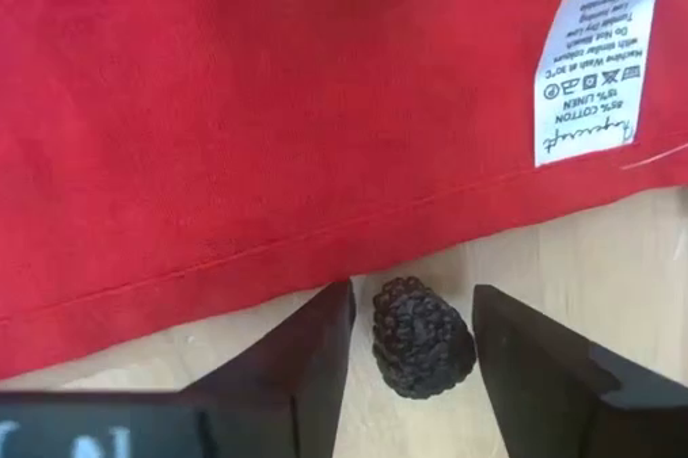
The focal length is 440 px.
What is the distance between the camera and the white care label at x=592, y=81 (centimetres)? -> 9.3 cm.
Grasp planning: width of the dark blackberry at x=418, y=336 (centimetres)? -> 2.1 cm.
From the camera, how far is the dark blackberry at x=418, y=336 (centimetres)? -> 9.6 cm.
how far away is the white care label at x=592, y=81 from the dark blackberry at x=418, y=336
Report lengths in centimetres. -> 6.6 cm.
